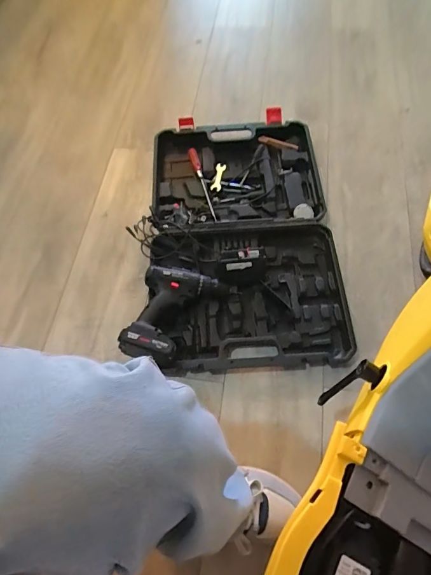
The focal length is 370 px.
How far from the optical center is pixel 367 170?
972mm

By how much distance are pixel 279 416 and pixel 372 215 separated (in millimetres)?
535

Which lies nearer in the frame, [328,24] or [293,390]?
[293,390]

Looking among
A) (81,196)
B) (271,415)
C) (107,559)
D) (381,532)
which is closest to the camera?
(107,559)

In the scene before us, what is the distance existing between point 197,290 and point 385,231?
0.483 meters

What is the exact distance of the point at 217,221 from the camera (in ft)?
2.880

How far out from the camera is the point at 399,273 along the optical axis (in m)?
0.848

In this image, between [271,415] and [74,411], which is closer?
[74,411]

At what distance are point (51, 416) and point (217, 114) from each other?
44.49 inches

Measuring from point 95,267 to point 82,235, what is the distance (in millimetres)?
116

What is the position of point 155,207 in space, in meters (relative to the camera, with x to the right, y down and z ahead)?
(-0.147, -0.197, 0.909)

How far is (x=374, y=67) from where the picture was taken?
1.146 m

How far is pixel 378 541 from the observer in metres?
0.436

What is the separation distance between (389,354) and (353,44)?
110.0 centimetres

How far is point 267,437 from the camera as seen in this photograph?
2.344 ft

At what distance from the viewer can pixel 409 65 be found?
1.162 metres

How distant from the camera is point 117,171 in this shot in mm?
1006

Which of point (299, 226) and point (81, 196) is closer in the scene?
point (299, 226)

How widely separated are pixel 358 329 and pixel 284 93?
2.224ft

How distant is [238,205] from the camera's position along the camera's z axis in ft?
3.029

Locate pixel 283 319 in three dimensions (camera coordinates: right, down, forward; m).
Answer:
(0.144, 0.068, 0.792)

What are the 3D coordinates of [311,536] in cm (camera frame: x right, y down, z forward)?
(10.3, 26.8, 40.0)

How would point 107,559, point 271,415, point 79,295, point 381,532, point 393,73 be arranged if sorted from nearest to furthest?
1. point 107,559
2. point 381,532
3. point 271,415
4. point 79,295
5. point 393,73
